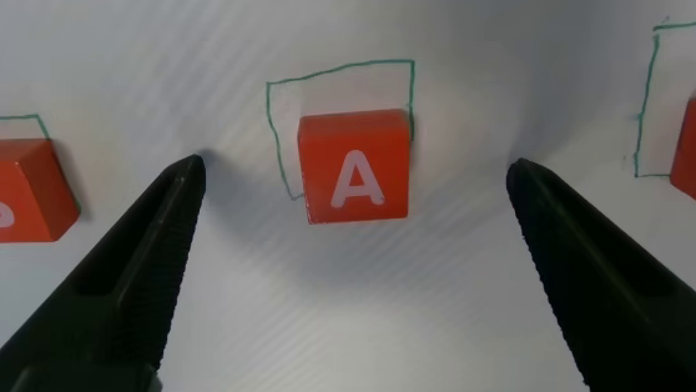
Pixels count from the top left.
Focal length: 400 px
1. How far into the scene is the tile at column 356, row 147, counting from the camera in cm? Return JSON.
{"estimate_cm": 10.6}
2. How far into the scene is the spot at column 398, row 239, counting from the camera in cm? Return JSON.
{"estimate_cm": 14.2}
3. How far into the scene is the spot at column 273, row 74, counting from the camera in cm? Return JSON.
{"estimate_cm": 11.1}
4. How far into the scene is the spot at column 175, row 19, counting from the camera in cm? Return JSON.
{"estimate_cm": 10.2}
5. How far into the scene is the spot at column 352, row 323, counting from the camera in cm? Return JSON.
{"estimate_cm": 16.3}
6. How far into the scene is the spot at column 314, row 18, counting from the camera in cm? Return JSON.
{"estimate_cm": 10.4}
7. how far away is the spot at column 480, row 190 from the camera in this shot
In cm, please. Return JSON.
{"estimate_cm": 13.3}
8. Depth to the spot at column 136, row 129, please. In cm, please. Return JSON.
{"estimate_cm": 11.7}
